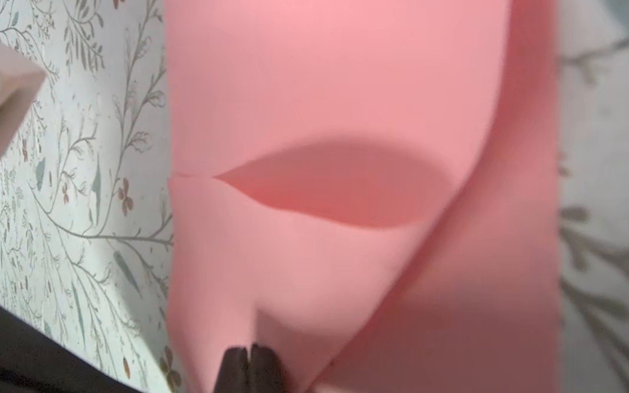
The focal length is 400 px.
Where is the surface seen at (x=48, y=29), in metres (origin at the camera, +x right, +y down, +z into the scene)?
(-0.160, -0.093, 0.207)

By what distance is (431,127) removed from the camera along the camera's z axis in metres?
0.06

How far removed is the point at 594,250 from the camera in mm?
57

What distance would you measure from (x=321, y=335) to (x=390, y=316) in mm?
17

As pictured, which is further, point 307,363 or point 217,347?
point 217,347

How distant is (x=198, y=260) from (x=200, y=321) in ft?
0.06

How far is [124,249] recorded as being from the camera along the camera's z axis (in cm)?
15.7

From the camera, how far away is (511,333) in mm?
64

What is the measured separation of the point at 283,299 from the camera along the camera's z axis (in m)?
0.09

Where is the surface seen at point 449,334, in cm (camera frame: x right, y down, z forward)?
(2.0, 2.0, 7.0)

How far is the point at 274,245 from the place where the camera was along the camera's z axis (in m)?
0.09

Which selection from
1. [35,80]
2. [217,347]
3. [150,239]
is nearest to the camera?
[35,80]

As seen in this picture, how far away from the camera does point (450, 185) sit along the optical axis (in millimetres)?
65

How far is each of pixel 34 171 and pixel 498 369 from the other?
29.7 centimetres

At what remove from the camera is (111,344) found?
0.18m

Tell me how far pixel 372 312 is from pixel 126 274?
12.0 centimetres

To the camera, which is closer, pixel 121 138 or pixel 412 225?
pixel 412 225

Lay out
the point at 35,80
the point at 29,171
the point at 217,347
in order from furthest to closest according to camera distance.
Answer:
1. the point at 29,171
2. the point at 217,347
3. the point at 35,80

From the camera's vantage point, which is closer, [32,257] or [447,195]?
[447,195]

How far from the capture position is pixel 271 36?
78mm

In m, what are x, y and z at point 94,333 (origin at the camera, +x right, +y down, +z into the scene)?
(-0.112, 0.064, 0.193)

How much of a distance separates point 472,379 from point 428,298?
0.01 meters

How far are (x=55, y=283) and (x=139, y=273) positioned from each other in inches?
5.31
